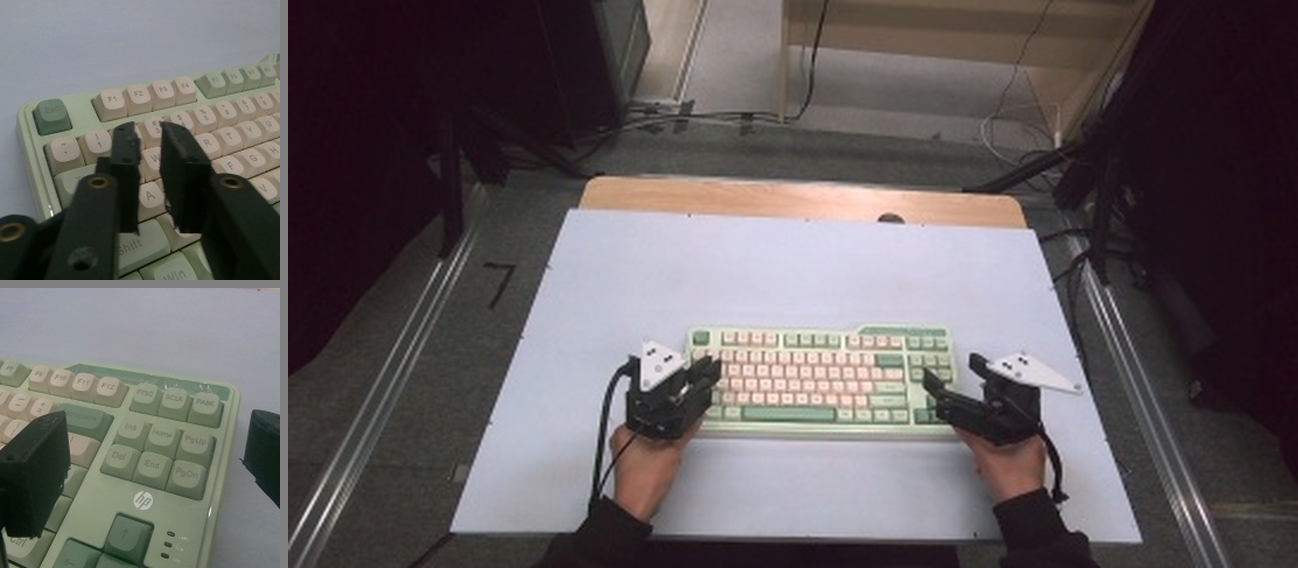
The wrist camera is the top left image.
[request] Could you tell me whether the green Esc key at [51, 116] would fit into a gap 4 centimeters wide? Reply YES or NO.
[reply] YES
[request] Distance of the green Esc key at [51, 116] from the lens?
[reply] 14.3 centimeters
